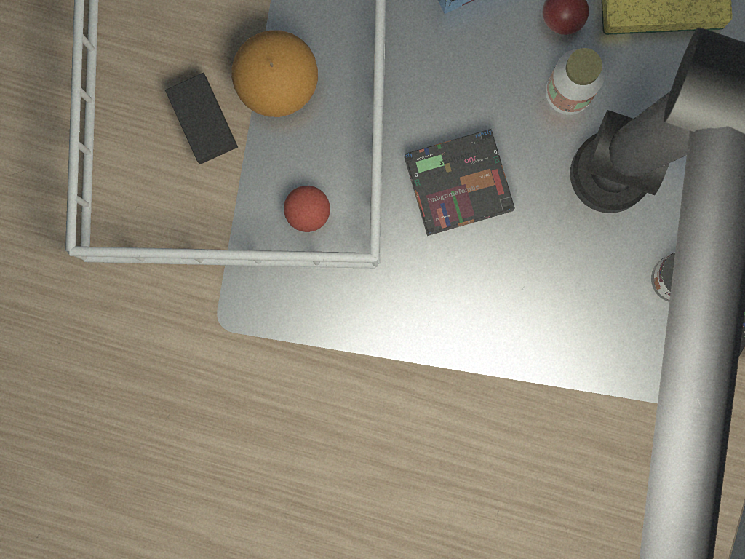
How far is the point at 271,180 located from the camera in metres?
1.52

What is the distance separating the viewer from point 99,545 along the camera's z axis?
1502 mm

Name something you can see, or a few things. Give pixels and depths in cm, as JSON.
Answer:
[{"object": "ball", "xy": [565, 15], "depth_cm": 148.7}, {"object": "bottle", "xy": [575, 81], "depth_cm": 140.6}]

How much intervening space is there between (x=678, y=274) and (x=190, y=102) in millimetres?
693

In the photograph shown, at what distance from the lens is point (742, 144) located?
2.928 ft

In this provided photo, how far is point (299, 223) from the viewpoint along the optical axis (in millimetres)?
1483

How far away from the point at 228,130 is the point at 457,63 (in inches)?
8.80

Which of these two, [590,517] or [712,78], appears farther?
[590,517]

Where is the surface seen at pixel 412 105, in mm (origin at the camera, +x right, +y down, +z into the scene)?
(38, -162, 1525)

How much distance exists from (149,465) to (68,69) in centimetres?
37.8

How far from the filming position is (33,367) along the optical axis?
151.4 centimetres

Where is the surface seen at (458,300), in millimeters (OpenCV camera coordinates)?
(80, 19, 1512)

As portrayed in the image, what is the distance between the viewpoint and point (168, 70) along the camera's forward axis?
5.024ft

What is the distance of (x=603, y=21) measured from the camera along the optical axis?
1.52m

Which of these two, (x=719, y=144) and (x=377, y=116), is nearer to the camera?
(x=719, y=144)

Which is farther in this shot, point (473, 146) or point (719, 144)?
point (473, 146)

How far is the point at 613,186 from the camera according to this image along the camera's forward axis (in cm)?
144.4

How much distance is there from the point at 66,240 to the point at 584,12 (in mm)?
512
